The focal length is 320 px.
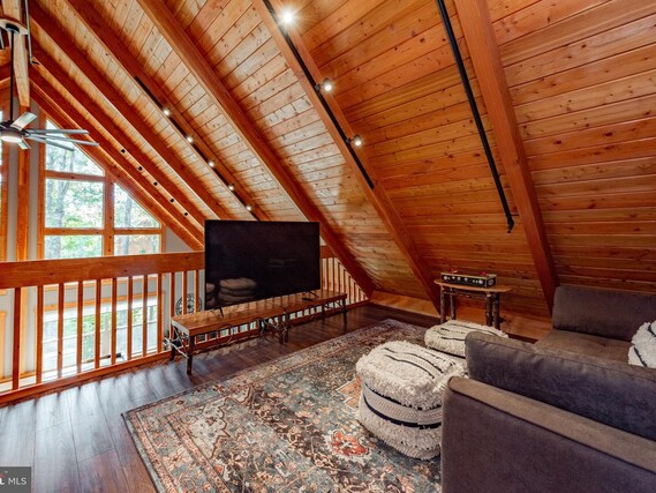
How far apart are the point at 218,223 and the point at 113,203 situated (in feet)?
17.4

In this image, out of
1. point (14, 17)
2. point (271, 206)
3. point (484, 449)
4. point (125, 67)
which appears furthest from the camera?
point (271, 206)

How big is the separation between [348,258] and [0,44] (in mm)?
5005

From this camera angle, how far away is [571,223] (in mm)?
2868

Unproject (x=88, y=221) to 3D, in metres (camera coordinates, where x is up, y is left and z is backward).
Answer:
(0.52, 4.96, -6.54)

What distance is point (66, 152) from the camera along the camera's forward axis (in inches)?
248

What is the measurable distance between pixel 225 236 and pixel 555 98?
2.76 meters

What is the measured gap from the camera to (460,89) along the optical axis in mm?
2377

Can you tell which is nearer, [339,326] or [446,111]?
[446,111]

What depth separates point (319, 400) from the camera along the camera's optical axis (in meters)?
2.36

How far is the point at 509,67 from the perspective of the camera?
2140 mm

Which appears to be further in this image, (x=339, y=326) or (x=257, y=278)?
(x=339, y=326)

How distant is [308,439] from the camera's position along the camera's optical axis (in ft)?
6.32

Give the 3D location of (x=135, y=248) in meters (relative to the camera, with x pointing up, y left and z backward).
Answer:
(-0.06, 4.36, -7.18)

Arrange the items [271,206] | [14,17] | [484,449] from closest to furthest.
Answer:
[484,449] < [14,17] < [271,206]

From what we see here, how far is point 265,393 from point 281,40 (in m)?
2.68

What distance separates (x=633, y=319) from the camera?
8.19 ft

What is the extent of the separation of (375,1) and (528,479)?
264 centimetres

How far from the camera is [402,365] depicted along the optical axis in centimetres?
197

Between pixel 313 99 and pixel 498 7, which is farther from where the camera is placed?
pixel 313 99

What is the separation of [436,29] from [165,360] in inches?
137

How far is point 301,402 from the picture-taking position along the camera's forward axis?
7.62ft

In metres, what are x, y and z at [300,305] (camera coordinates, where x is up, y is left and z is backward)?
(-0.69, 0.33, -3.78)
